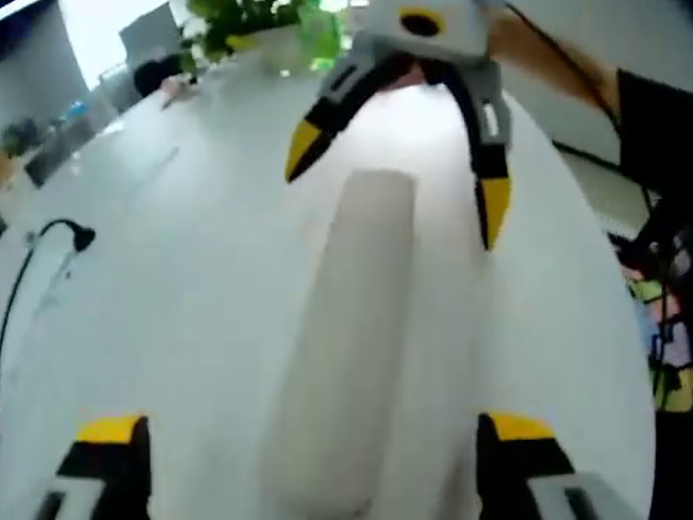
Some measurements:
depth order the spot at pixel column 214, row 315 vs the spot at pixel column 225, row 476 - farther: the spot at pixel column 214, row 315
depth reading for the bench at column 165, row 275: 8.7 inches
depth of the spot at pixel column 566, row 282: 7.7 inches
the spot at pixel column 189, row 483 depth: 4.6 inches
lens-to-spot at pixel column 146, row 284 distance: 8.6 inches
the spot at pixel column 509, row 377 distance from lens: 6.0 inches
